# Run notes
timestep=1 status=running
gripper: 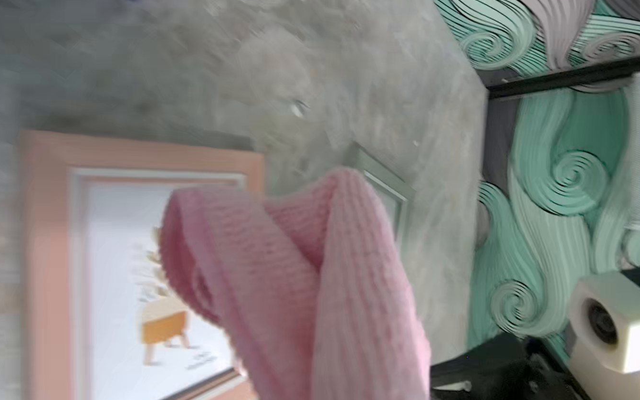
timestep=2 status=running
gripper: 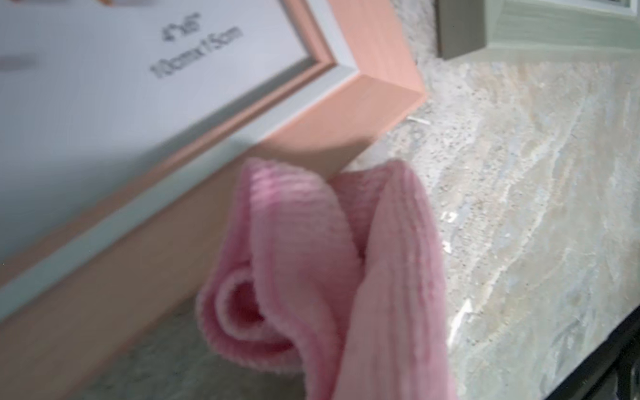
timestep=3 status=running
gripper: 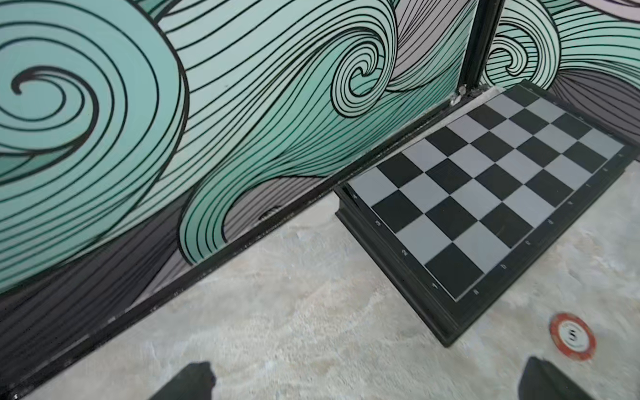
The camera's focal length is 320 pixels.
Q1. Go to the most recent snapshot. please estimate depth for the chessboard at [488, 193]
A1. 12.9 inches

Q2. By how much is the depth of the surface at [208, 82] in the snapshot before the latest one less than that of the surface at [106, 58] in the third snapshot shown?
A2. 6.4 inches

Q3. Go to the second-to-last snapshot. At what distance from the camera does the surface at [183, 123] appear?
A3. 3.2 inches

